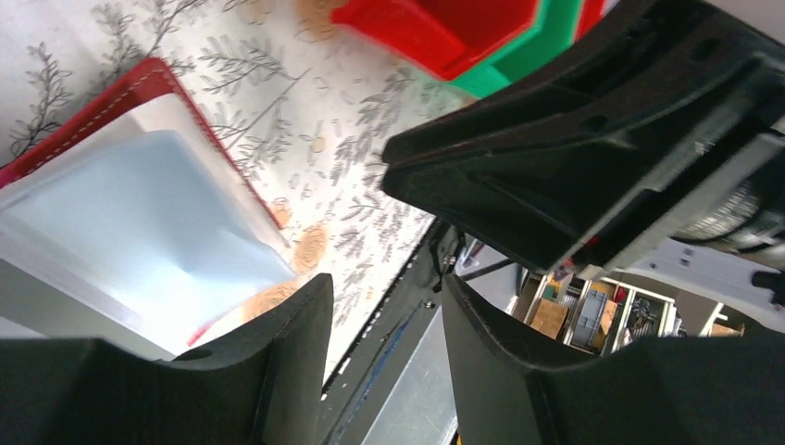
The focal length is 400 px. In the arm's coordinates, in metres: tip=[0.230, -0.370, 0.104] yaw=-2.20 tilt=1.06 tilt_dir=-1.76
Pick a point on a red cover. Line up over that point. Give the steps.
Red cover: at (148, 82)
Where the gripper would land: (231, 219)
Gap right in the image ≈ -0.025 m
Gap up in the image ≈ 0.067 m
Image right, in the arm's axes = (cos(yaw), sin(yaw)) = (cos(-2.20), sin(-2.20)) = (-0.589, -0.808)
Image up, in the arm's axes = (-sin(yaw), cos(yaw)) = (0.808, -0.589)
Move = gap right × image right + gap up × image up = -0.025 × (-0.589, -0.808) + 0.067 × (0.808, -0.589) = (0.069, -0.019) m
Goal = tip + move = (0.230, -0.370) + (0.069, -0.019) = (0.299, -0.389) m
Length of the move = √(0.069² + (-0.019)²) = 0.072 m
Lined up before moving (within 0.02 m)? 0.072 ≥ 0.02, so no
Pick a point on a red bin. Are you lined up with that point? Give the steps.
Red bin: at (445, 32)
Where the gripper would land: (231, 219)
Gap right in the image ≈ 0.123 m
Gap up in the image ≈ 0.079 m
Image right, in the arm's axes = (cos(yaw), sin(yaw)) = (cos(-2.20), sin(-2.20)) = (-0.589, -0.808)
Image up, in the arm's axes = (-sin(yaw), cos(yaw)) = (0.808, -0.589)
Move = gap right × image right + gap up × image up = 0.123 × (-0.589, -0.808) + 0.079 × (0.808, -0.589) = (-0.009, -0.146) m
Goal = tip + move = (0.230, -0.370) + (-0.009, -0.146) = (0.221, -0.516) m
Length of the move = √((-0.009)² + (-0.146)²) = 0.146 m
Lined up (within 0.02 m)? 0.146 ≥ 0.02, so no
